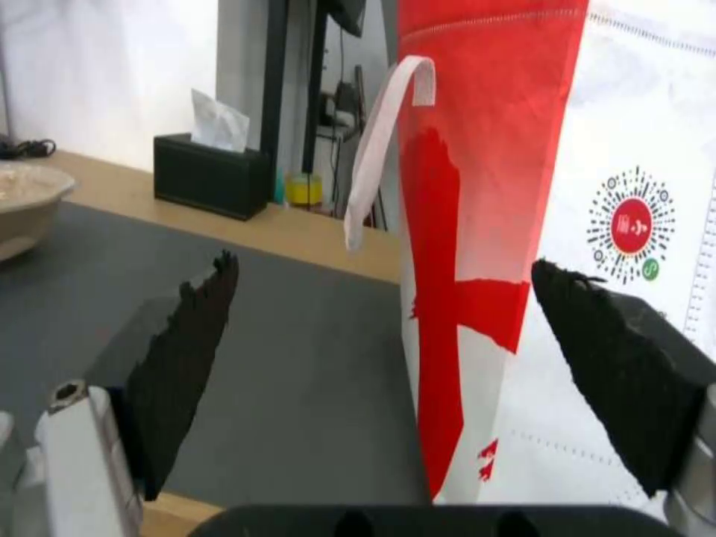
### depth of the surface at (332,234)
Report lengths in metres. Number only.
0.765

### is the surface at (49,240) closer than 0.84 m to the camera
yes

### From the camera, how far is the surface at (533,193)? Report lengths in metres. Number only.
0.191

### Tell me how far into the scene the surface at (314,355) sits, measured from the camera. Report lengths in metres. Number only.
0.421

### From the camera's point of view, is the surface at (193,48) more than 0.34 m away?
yes

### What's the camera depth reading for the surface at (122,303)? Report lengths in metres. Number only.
0.429

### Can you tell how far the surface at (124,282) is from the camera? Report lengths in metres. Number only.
0.464

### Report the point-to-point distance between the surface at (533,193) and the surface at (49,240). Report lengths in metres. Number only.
0.625

